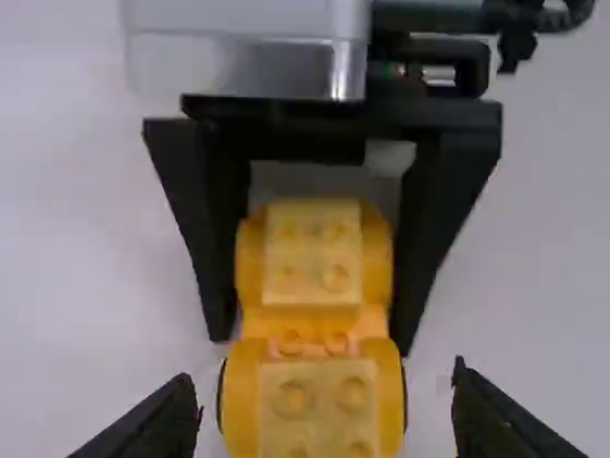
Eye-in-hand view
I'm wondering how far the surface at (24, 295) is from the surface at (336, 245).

13.7 centimetres

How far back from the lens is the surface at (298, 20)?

6.7 centimetres

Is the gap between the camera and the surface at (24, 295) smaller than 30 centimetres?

yes

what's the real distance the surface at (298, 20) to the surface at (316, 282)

8.3 centimetres

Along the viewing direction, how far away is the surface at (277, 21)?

6.8 centimetres

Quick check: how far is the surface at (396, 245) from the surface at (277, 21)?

9.8 centimetres

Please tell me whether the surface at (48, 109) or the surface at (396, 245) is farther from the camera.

the surface at (48, 109)

